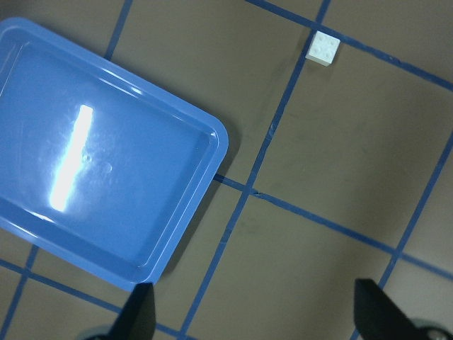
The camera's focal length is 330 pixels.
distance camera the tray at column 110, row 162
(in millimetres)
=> 461 millimetres
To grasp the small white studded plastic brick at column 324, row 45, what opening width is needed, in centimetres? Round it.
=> 3 centimetres
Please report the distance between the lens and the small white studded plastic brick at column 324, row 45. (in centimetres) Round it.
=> 42 centimetres
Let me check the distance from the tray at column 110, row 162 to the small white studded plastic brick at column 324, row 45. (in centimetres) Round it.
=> 33 centimetres
